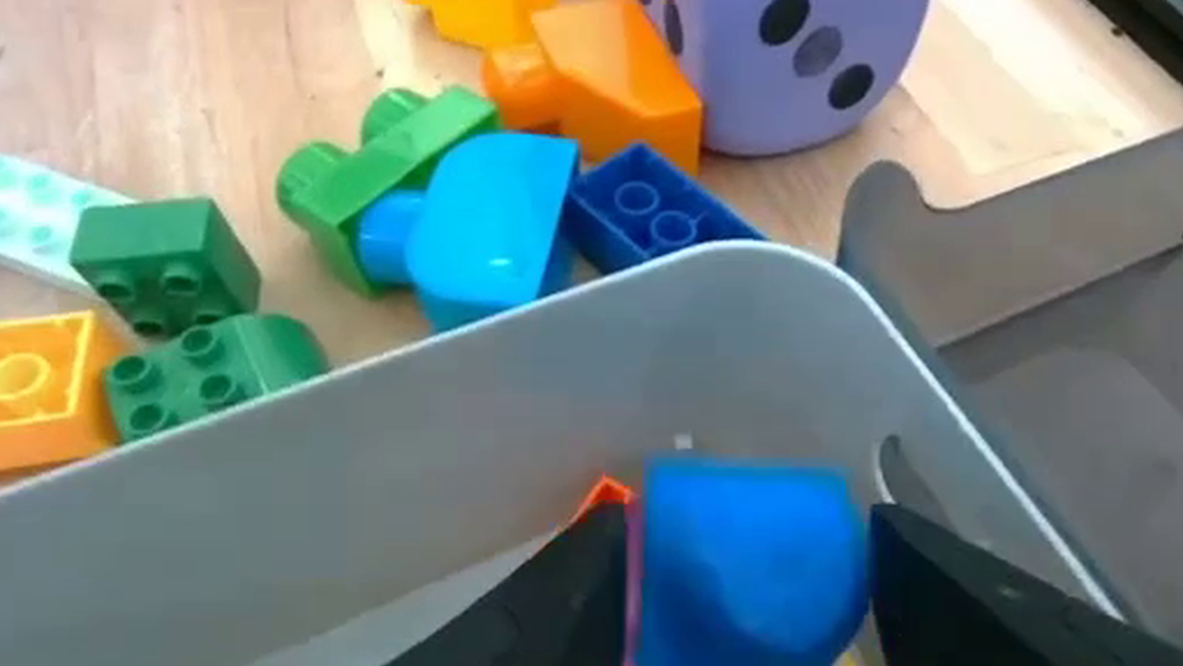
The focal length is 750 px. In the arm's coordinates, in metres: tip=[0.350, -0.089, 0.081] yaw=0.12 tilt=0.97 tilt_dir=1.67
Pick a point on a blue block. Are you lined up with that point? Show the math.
Blue block: pixel (735, 563)
Spot straight below the gripper: (754, 533)
Gap right in the picture ≈ -0.004 m
Gap up in the picture ≈ -0.010 m
Picture right, in the arm's axes = (cos(yaw), sin(yaw)) = (cos(0.12), sin(0.12)) = (0.993, 0.120)
Picture up, in the arm's axes = (-sin(yaw), cos(yaw)) = (-0.120, 0.993)
Move = gap right × picture right + gap up × picture up = -0.004 × (0.993, 0.120) + (-0.010) × (-0.120, 0.993) = (-0.003, -0.010) m
Goal = tip + move = (0.350, -0.089) + (-0.003, -0.010) = (0.347, -0.099) m
Length of the move = √((-0.003)² + (-0.010)²) = 0.010 m
Lined up (within 0.02 m)? 0.010 < 0.02, so yes
